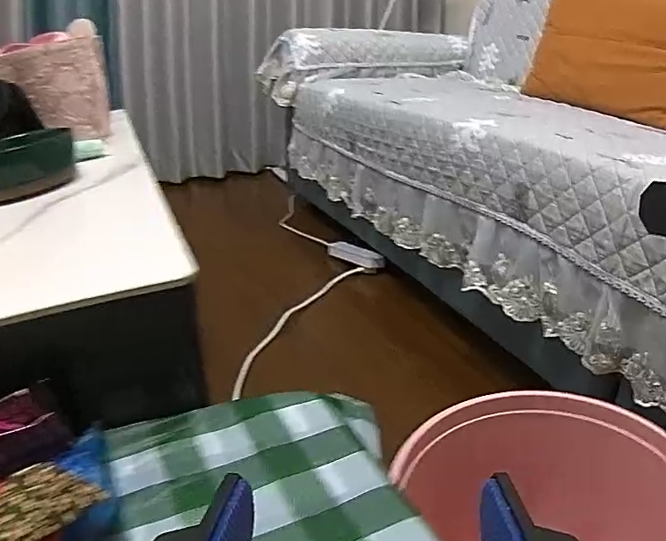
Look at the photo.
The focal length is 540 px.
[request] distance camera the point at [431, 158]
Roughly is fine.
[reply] Roughly 0.99 m.
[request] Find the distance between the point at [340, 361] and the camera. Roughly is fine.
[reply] It's about 0.97 m away.
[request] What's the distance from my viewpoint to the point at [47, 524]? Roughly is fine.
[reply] The depth is 0.21 m.
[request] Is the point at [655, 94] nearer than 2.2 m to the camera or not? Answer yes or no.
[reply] yes
